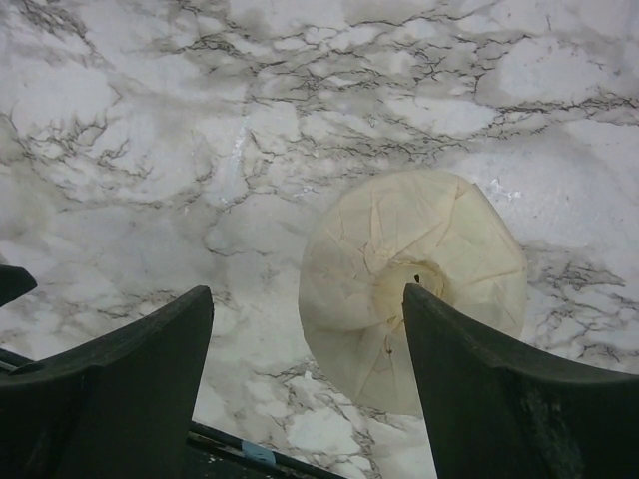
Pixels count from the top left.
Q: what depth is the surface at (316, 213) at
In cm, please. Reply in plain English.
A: 30.1 cm, roughly.
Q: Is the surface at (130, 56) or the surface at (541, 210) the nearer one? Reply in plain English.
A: The surface at (541, 210) is nearer.
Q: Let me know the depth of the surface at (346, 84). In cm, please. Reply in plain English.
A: I'd estimate 28.9 cm.
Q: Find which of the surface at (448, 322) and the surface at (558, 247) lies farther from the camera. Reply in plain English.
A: The surface at (558, 247) is the farther one.
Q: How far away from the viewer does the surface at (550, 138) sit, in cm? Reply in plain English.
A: The surface at (550, 138) sits about 26.8 cm away.
